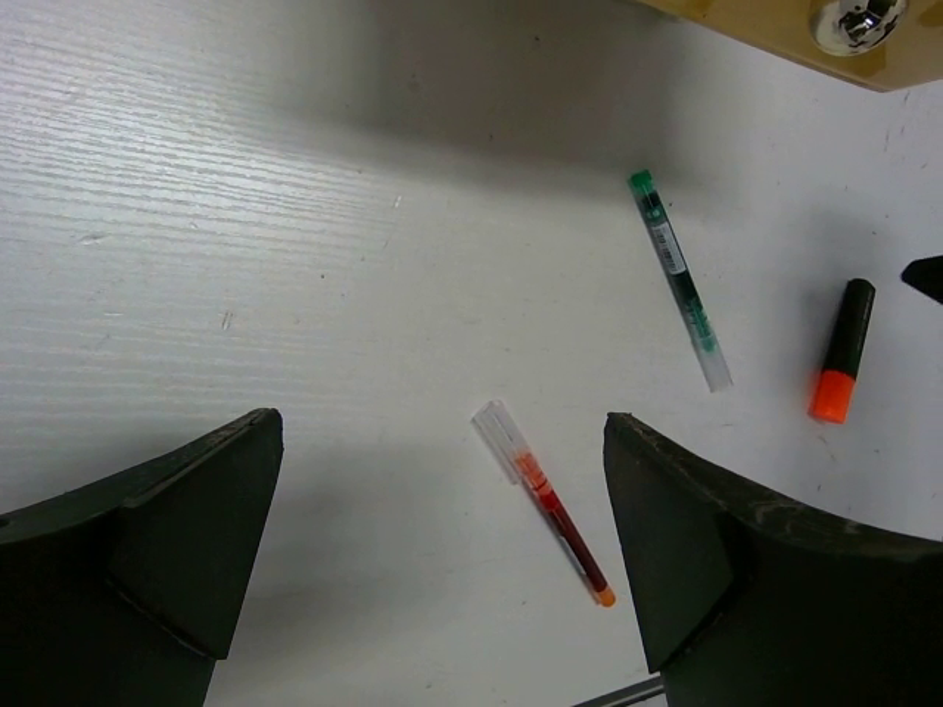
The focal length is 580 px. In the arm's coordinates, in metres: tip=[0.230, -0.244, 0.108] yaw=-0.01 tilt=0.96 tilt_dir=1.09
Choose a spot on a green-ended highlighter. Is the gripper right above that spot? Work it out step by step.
Green-ended highlighter: pixel (705, 342)
Where the gripper would land: (318, 387)
Error right in the picture ≈ 0.229 m
Error up in the picture ≈ 0.013 m
Picture right, in the arm's axes = (cos(yaw), sin(yaw)) = (cos(-0.01), sin(-0.01)) = (1.000, -0.010)
Picture up, in the arm's axes = (-sin(yaw), cos(yaw)) = (0.010, 1.000)
Move = error right * picture right + error up * picture up = 0.229 * (1.000, -0.010) + 0.013 * (0.010, 1.000) = (0.229, 0.011) m
Target = tip + move = (0.230, -0.244) + (0.229, 0.011) = (0.459, -0.233) m
Length of the move = sqrt(0.229^2 + 0.011^2) = 0.229 m
Lined up (within 0.02 m)? 0.229 >= 0.02, so no
